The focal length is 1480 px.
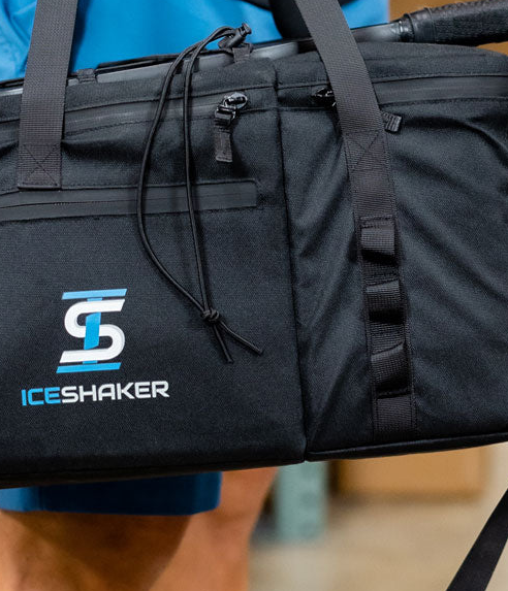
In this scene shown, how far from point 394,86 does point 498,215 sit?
0.09m

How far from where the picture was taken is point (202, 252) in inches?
28.8

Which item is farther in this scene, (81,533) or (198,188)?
(81,533)

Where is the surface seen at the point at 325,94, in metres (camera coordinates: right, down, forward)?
(0.04, -0.10, 0.74)

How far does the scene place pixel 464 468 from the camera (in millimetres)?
2514

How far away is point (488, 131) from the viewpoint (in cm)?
76

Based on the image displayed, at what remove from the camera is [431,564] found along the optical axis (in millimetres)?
2208

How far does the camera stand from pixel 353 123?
2.42 feet

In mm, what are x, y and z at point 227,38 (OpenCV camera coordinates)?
(-14, -135, 772)

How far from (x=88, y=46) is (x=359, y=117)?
7.8 inches

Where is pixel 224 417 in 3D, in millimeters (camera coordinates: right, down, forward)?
(-15, 60, 735)

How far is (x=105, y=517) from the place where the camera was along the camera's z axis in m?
0.87

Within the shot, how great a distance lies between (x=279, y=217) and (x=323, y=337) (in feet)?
0.21

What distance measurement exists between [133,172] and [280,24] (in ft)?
0.64

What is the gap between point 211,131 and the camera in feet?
2.42

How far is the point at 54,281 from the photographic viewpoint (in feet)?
2.40

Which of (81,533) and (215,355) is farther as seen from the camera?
(81,533)

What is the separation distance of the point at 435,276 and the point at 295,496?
158 cm

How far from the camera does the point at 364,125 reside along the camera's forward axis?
0.74m

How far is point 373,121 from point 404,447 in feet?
0.55
